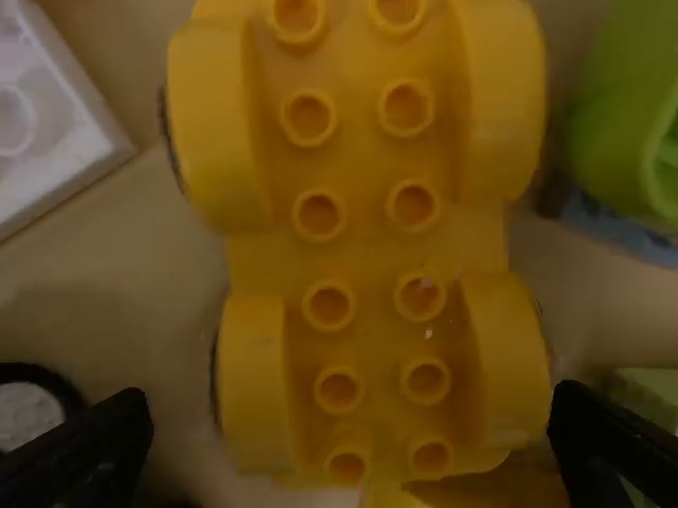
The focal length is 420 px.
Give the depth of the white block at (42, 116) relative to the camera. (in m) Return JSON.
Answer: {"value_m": 0.079}
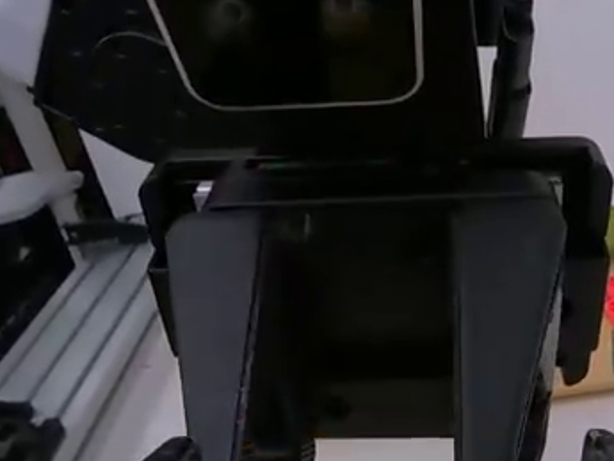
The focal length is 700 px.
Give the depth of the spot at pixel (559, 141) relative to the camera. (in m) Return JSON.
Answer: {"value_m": 0.144}
